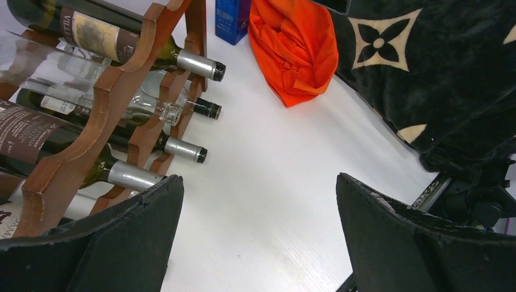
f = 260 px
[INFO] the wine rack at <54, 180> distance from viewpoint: 19.3 cm
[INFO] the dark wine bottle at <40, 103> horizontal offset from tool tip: left: 32.0 cm
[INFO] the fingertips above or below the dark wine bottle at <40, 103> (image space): below
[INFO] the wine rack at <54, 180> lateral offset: left: 15.2 cm
